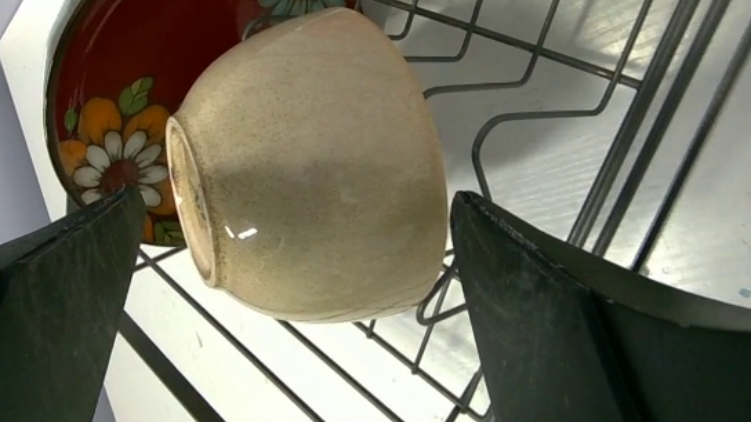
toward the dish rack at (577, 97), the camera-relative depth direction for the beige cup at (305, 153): farther
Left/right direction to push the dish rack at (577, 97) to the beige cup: left.
